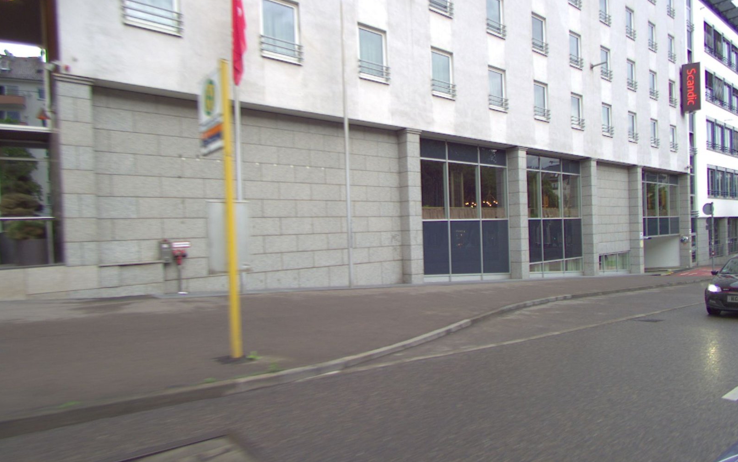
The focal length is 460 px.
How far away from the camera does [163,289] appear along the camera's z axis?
34.2 ft

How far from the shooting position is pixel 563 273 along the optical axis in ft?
72.2

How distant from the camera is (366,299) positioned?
1035cm

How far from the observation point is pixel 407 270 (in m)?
15.2

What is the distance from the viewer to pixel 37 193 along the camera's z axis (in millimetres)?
11594

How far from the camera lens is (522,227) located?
1903 centimetres

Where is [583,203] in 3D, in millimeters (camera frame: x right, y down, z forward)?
(10805, -1323, 23462)

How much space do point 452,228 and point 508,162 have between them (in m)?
4.47

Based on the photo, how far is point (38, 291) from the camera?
8.54 metres

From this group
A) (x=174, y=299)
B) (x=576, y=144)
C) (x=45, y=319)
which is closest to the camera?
(x=45, y=319)

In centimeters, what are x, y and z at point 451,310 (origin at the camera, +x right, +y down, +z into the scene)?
(172, 160, 959)

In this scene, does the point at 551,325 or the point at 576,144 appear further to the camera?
the point at 576,144

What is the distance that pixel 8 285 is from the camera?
27.1 ft

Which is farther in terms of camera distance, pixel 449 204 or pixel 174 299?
pixel 449 204

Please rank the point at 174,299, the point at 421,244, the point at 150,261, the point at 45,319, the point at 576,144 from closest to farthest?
the point at 45,319
the point at 174,299
the point at 150,261
the point at 421,244
the point at 576,144

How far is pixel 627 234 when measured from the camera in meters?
26.5

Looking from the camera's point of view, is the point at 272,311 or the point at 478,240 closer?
the point at 272,311

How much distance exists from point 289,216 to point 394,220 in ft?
13.0

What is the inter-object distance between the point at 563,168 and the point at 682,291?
26.1ft

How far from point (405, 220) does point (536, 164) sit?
8.79 metres

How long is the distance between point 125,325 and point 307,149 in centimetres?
762

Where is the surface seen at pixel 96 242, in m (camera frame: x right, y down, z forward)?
(-5.85, 0.24, 9.63)

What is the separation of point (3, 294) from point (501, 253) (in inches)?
637
